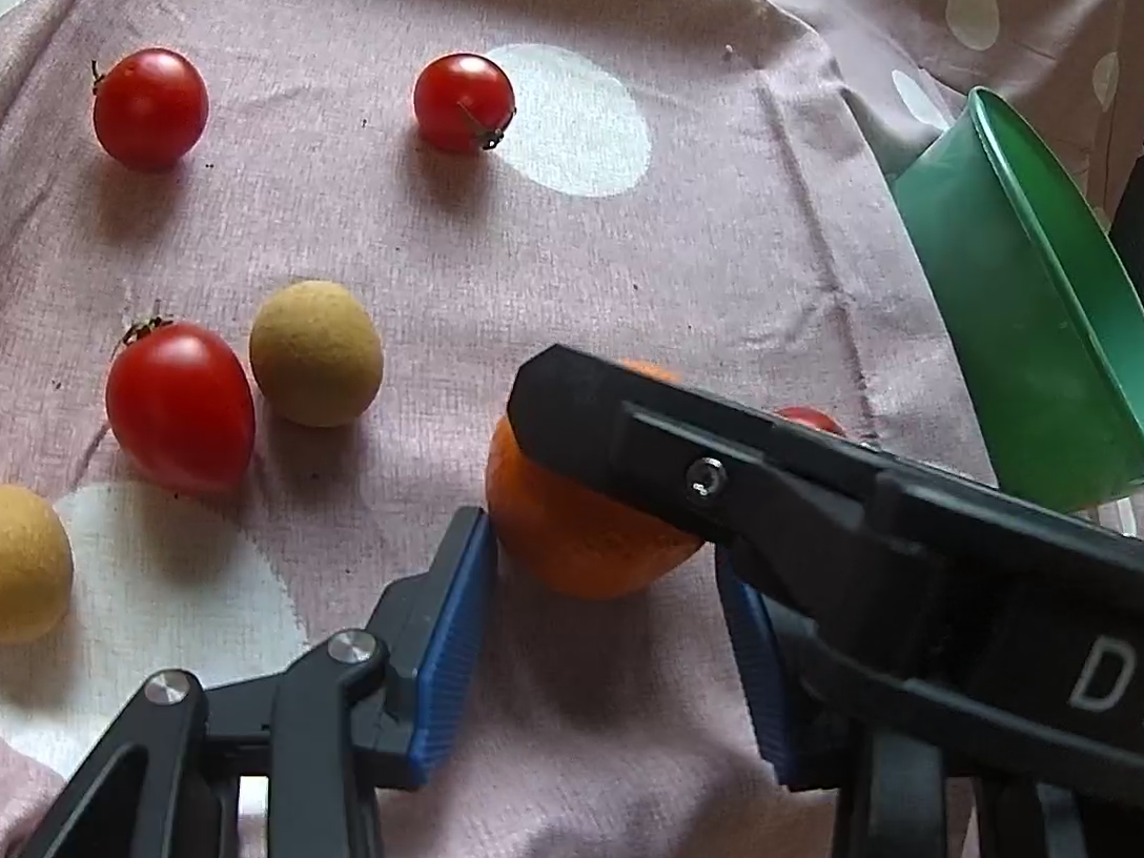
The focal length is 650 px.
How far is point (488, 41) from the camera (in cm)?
20.0
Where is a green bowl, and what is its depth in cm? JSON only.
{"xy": [1048, 327], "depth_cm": 17.6}
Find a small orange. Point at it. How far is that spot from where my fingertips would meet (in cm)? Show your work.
Where the fingertips would meet: at (615, 532), depth ~ 13.1 cm
Small orange: at (588, 546), depth ~ 10.2 cm
Forward = object depth - fingertip depth = 10.2 - 13.1 = -2.9 cm
Right of the fingertips ~ -0.4 cm
Down from the fingertips ~ -0.5 cm
Total distance = sqrt(forward**2 + right**2 + down**2) = sqrt((-2.9)**2 + (-0.4)**2 + (-0.5)**2) = 3.0 cm
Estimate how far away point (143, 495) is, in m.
0.096
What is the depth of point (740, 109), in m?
0.244
